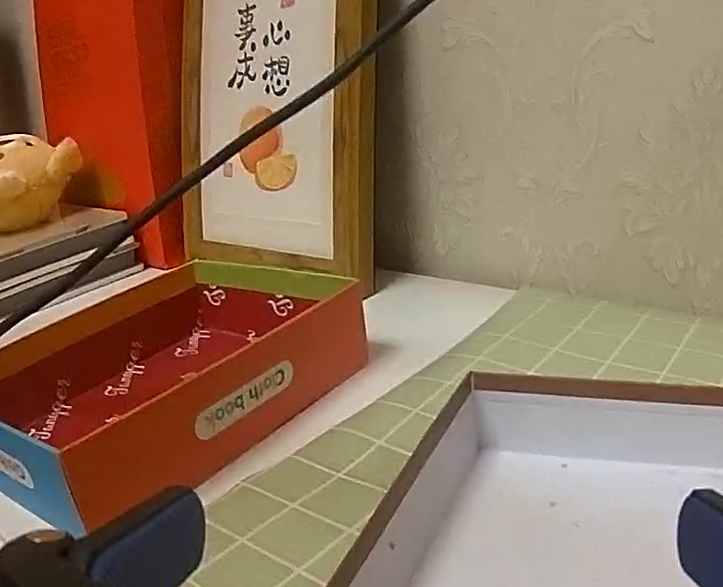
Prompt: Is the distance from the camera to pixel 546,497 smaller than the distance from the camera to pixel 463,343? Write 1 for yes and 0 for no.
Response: 1

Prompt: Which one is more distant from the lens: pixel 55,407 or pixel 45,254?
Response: pixel 45,254

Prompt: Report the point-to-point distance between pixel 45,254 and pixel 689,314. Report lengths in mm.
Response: 634

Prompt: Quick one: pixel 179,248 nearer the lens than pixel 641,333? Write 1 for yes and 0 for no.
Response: 0

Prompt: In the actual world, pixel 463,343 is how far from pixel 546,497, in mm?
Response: 186

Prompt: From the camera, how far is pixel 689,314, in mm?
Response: 538

